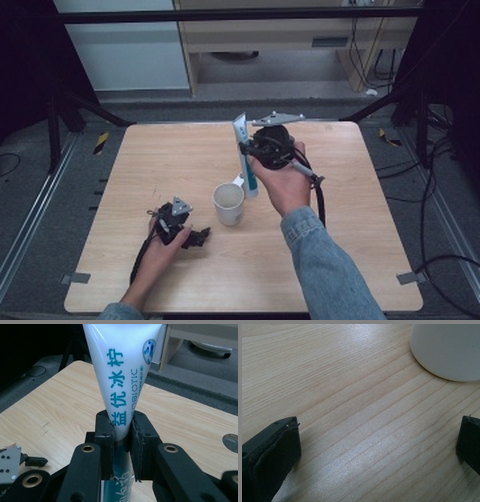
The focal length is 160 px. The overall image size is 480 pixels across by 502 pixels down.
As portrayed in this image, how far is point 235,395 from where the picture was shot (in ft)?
4.39

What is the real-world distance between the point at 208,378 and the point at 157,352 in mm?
506

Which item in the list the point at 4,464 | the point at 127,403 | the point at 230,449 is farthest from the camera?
the point at 230,449

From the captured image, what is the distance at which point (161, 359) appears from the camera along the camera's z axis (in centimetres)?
151.4

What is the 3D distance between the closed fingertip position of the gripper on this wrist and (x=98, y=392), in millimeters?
390

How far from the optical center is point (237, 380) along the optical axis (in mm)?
1467

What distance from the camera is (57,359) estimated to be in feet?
5.77

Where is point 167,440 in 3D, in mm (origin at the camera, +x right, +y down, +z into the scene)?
(110, 63, 378)

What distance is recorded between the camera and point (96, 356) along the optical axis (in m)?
0.07

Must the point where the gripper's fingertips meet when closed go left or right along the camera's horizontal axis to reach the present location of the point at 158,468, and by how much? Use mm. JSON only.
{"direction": "right", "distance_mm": 18}

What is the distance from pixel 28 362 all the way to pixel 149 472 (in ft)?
5.66

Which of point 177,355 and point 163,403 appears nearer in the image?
point 163,403

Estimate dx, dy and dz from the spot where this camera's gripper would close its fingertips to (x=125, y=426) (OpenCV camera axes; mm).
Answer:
(4, 1, -23)

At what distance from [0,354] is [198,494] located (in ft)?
5.29

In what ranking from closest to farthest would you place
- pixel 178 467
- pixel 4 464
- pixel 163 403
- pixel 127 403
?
pixel 178 467
pixel 127 403
pixel 4 464
pixel 163 403

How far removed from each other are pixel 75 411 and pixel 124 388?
381mm

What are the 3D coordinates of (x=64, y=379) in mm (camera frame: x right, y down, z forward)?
(-185, -116, 540)

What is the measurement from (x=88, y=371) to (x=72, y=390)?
0.370ft

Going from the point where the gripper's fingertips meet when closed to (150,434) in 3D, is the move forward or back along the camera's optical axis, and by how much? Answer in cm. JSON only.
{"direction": "back", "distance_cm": 3.4}

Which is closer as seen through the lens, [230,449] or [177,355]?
[230,449]

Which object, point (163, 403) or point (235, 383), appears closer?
point (163, 403)

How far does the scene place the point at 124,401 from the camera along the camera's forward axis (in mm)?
83

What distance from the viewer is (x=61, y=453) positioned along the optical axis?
0.36 meters

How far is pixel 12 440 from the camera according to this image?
38.0cm

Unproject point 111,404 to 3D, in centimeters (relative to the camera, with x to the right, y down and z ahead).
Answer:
(-0.4, -0.4, 8.4)

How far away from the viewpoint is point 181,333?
129.6cm

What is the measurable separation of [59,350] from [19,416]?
1.51m
